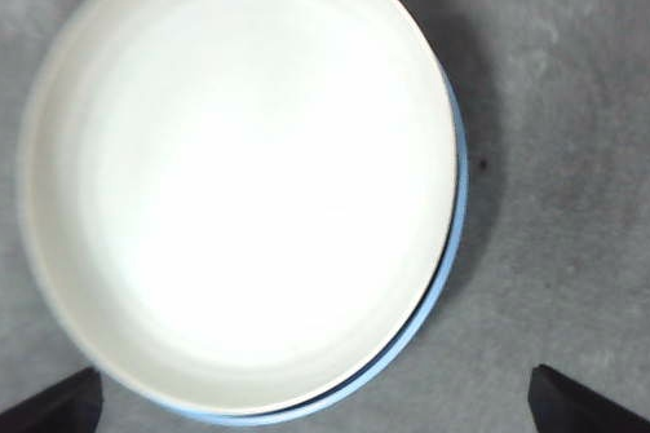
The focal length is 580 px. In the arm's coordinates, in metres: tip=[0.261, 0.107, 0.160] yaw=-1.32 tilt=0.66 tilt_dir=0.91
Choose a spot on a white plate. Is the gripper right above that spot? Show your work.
White plate: pixel (237, 168)
Going straight down, the gripper lands at: (451, 357)
Error right in the image ≈ -0.096 m
Error up in the image ≈ 0.086 m
Image right, in the arm's axes = (cos(yaw), sin(yaw)) = (cos(-1.32), sin(-1.32)) = (0.248, -0.969)
Image up, in the arm's axes = (-sin(yaw), cos(yaw)) = (0.969, 0.248)
Move = error right · image right + error up · image up = -0.096 · (0.248, -0.969) + 0.086 · (0.969, 0.248) = (0.060, 0.114) m
Target = tip + move = (0.261, 0.107) + (0.060, 0.114) = (0.321, 0.221) m
Distance to move = √(0.060² + 0.114²) = 0.129 m
Lined up (within 0.02 m)? 0.129 ≥ 0.02, so no
